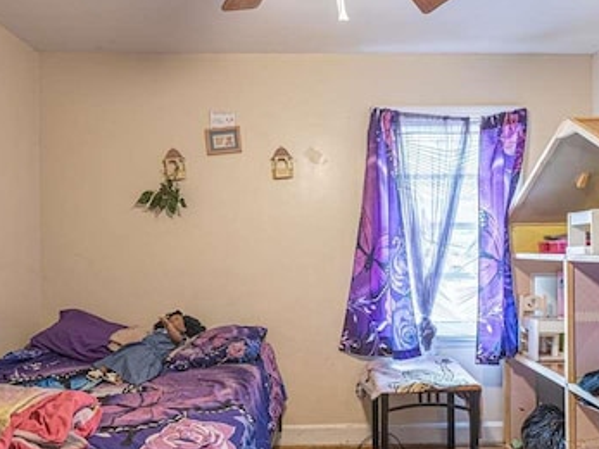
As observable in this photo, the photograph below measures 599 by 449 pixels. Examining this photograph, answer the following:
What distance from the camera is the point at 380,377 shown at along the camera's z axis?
265cm

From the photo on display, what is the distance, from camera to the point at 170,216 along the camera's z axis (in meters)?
3.18

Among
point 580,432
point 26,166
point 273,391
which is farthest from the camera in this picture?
point 26,166

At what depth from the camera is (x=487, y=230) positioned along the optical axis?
2.99 metres

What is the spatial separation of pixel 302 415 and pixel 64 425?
6.02 ft

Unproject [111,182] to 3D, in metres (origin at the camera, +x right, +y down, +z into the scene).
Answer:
(-1.17, -0.25, 3.19)

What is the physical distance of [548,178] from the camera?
8.75 feet

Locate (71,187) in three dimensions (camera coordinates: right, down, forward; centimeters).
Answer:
(-141, -22, 320)

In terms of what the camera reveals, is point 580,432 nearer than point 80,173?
Yes

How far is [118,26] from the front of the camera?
2.83m

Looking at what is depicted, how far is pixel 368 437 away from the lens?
3066 mm

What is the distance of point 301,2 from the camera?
8.24ft

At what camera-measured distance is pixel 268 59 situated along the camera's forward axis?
3.19m

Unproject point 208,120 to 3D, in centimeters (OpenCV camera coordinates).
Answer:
(-56, -64, 318)

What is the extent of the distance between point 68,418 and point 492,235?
243 centimetres

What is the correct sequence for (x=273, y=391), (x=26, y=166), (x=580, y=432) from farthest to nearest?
1. (x=26, y=166)
2. (x=273, y=391)
3. (x=580, y=432)

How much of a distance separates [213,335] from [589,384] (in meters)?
1.84

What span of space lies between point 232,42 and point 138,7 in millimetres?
582

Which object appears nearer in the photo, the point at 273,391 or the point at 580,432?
the point at 580,432

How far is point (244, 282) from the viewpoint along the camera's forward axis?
3.15m

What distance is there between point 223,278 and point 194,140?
882 millimetres

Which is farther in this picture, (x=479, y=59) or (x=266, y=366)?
(x=479, y=59)

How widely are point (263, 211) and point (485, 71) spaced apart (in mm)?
1665
